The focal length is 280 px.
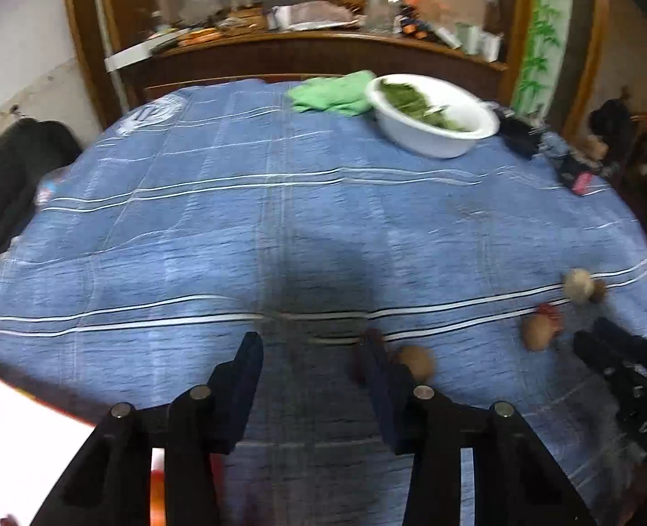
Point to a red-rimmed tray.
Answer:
(35, 437)

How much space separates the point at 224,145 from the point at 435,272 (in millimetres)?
245

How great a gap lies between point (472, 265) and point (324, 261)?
10.1cm

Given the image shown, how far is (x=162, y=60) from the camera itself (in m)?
0.542

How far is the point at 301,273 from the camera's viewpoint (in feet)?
0.526

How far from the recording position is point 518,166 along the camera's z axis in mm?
268

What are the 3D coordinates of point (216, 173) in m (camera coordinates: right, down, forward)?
(-0.099, -0.084, 0.238)

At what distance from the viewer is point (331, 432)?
11.4 cm

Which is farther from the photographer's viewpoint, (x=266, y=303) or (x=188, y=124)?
(x=188, y=124)

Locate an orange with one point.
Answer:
[158, 500]

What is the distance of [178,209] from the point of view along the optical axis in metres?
0.206

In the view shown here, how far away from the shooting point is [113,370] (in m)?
0.122

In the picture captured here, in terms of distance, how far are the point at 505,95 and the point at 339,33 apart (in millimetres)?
425

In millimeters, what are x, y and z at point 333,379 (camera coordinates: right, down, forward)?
(5, 57, 129)

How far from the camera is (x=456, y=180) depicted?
0.777 ft

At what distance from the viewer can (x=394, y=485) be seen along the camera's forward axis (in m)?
0.096

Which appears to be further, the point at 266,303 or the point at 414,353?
the point at 266,303

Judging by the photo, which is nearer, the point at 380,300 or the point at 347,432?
the point at 347,432

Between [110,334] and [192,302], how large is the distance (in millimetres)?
63
